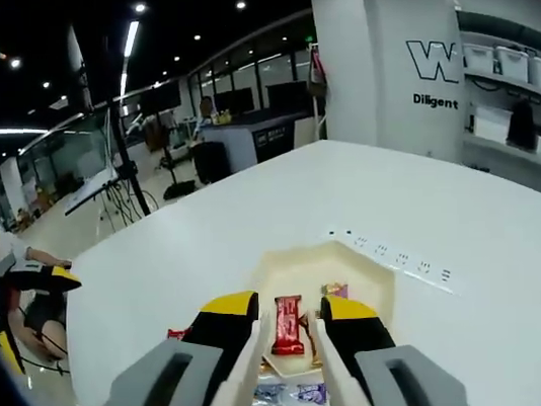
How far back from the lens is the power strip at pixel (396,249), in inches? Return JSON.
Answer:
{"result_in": 12.7}
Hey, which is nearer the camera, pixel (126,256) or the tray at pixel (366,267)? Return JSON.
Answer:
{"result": "tray at pixel (366,267)"}
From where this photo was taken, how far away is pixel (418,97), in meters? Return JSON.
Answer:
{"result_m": 1.714}
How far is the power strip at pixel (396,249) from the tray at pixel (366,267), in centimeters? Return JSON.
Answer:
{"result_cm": 9.3}
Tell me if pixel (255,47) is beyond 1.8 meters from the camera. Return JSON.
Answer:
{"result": true}
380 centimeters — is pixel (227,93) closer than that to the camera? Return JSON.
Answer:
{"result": true}
